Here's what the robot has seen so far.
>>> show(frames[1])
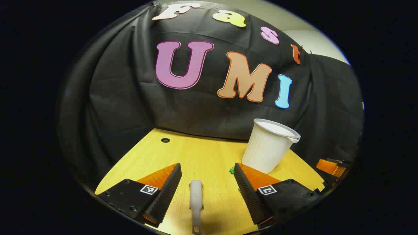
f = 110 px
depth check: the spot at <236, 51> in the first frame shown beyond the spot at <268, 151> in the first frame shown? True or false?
true

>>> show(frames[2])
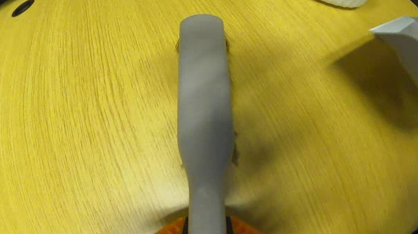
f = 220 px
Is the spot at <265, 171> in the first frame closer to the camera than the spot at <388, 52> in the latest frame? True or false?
false

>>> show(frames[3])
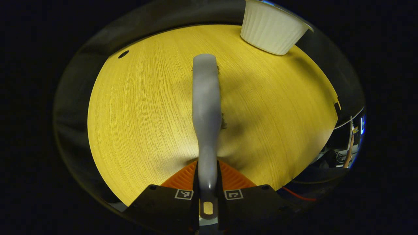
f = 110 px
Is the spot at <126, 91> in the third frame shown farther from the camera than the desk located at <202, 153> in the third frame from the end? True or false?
false

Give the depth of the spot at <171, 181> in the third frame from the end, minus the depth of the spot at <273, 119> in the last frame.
-4.8 centimeters

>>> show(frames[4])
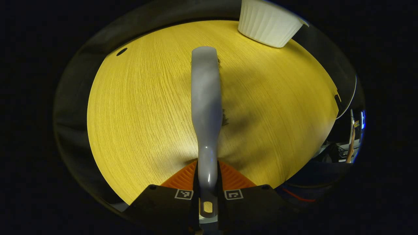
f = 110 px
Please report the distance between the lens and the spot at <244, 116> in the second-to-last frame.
15.0 centimeters

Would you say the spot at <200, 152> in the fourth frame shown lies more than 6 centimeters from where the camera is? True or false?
true

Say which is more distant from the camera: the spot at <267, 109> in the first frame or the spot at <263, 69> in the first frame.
the spot at <267, 109> in the first frame

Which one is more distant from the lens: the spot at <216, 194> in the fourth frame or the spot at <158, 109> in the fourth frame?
the spot at <158, 109> in the fourth frame

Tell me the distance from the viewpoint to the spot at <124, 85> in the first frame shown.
45.1 centimeters

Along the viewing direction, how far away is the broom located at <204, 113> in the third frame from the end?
11.8 centimeters

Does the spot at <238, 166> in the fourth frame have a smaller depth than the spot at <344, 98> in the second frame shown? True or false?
true

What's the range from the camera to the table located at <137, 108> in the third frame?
15.0 centimeters

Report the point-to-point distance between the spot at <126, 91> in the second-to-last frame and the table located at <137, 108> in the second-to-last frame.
6.1 centimeters

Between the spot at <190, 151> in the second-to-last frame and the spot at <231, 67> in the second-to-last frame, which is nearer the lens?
the spot at <190, 151> in the second-to-last frame

